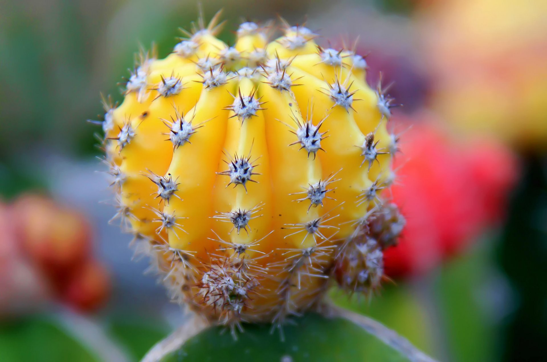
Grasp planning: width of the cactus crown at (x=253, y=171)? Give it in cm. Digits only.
4.2

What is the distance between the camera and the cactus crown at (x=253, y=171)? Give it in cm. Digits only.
10.0

